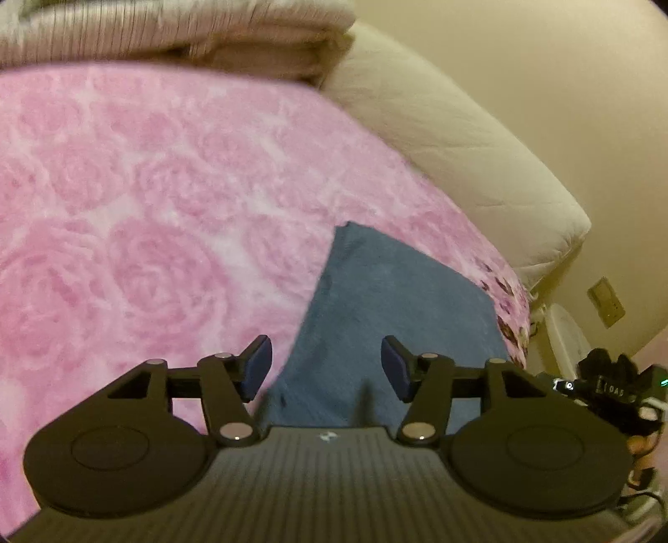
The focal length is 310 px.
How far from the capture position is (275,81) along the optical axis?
25.45 inches

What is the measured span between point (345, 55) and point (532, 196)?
2.028ft

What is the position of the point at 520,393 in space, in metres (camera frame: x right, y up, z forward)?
(0.056, -0.036, 0.072)

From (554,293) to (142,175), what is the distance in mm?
1044

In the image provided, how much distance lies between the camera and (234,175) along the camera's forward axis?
0.316 meters

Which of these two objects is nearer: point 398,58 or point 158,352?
point 158,352

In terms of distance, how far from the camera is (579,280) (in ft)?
2.386

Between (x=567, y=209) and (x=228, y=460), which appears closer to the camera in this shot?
(x=228, y=460)

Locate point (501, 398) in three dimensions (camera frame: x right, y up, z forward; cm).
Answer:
(4.5, -3.4, 6.7)

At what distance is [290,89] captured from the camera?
0.656m

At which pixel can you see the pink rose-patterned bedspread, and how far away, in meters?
[146,233], 0.209 meters

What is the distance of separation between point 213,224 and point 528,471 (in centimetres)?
26.5

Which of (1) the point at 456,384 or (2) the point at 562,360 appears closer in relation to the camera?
(1) the point at 456,384

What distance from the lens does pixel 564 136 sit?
625mm

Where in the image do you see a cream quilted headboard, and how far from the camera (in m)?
(459,138), 0.663 m

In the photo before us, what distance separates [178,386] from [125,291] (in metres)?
0.125

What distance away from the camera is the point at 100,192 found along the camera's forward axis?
20.3 centimetres

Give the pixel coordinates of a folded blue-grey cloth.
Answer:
(393, 309)

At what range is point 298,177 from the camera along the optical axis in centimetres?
38.3

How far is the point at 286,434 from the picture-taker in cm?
6.1
